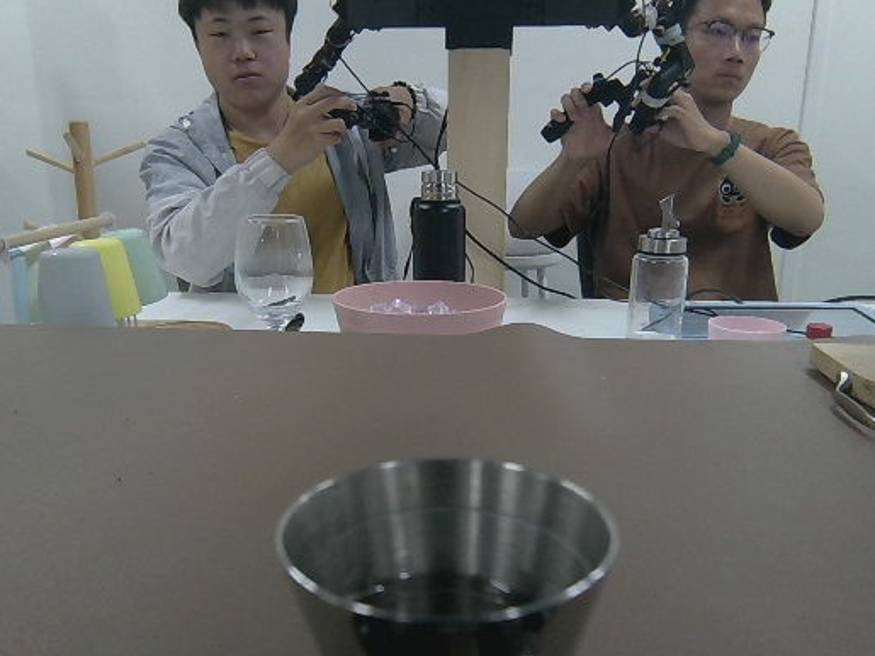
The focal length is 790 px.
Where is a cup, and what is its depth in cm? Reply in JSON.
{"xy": [447, 576], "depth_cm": 13.3}
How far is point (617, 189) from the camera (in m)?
1.627
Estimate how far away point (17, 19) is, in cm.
246.0
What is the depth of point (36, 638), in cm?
27.7
